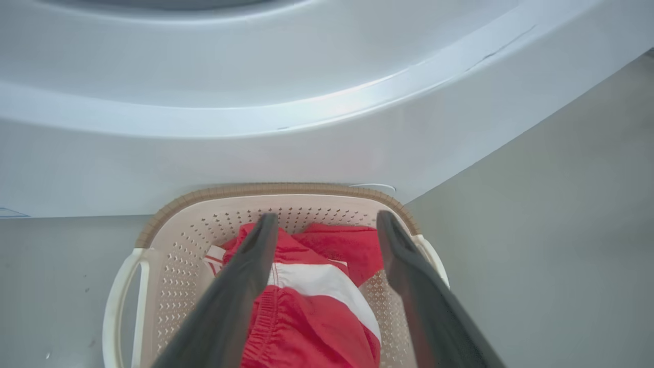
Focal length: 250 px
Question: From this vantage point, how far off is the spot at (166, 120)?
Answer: 0.186 meters.

